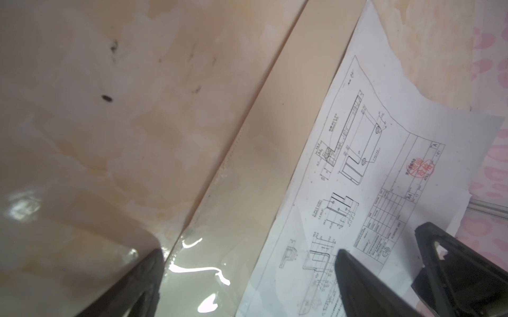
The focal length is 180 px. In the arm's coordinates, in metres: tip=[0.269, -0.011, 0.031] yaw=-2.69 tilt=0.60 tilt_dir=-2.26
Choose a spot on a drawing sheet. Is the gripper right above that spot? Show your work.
Drawing sheet: at (394, 152)
Going straight down, the gripper lands at: (225, 232)
Error right in the picture ~ 0.222 m
Error up in the picture ~ 0.028 m
Picture right, in the arm's axes = (cos(yaw), sin(yaw)) = (cos(-2.69), sin(-2.69)) = (-0.900, -0.436)
Picture up, in the arm's axes = (-sin(yaw), cos(yaw)) = (0.436, -0.900)
Move = error right * picture right + error up * picture up = 0.222 * (-0.900, -0.436) + 0.028 * (0.436, -0.900) = (-0.188, -0.122) m
Target = tip + move = (0.269, -0.011) + (-0.188, -0.122) = (0.081, -0.133) m
Distance to move = sqrt((-0.188)**2 + (-0.122)**2) = 0.224 m
Lined up (within 0.02 m)? 0.224 >= 0.02, so no
